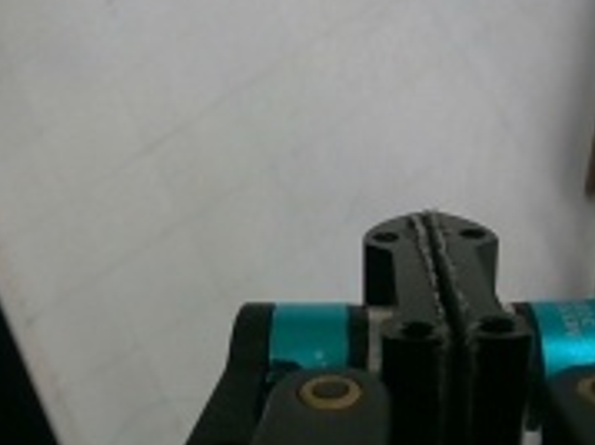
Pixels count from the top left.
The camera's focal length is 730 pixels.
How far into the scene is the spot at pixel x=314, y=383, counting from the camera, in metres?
0.068m
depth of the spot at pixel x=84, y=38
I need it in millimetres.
187mm
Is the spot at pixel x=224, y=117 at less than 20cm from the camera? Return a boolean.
true
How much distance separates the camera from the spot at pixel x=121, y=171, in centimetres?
17.8cm
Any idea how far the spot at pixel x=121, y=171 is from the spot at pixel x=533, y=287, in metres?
0.100m
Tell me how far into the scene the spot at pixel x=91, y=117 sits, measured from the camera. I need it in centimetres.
18.3cm
